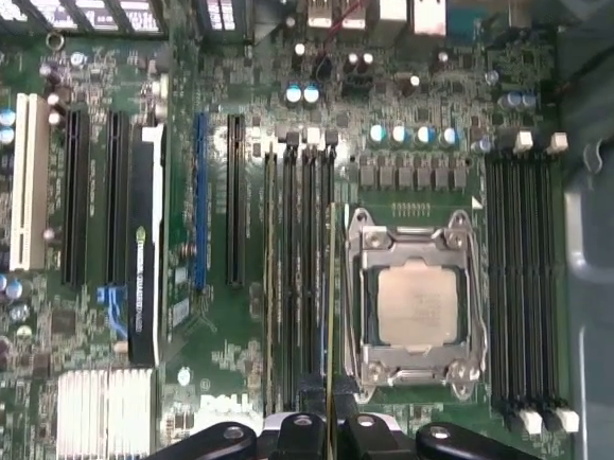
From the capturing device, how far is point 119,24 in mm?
210

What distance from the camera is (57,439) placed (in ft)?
0.64

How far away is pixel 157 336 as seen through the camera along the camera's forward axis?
148 millimetres

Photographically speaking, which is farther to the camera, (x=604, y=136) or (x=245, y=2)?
(x=604, y=136)

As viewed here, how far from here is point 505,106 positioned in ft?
0.79

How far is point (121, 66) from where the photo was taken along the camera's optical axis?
221 mm

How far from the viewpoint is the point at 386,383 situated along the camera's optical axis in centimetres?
22.1

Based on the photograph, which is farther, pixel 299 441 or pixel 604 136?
pixel 604 136

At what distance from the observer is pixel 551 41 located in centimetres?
24.9

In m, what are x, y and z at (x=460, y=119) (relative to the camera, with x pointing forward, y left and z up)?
(0.239, -0.087, 0.063)

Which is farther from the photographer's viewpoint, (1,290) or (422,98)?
(422,98)

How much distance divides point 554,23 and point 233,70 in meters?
0.19

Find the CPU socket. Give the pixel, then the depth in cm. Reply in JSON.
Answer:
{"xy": [414, 304], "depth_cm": 22.2}

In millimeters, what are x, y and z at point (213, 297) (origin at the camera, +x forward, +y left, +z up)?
(218, 49, -35)

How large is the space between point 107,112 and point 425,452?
0.667ft

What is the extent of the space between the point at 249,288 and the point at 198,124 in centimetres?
8.9

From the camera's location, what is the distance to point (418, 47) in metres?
0.22

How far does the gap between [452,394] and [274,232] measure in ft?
0.43

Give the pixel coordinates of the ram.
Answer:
(328, 320)
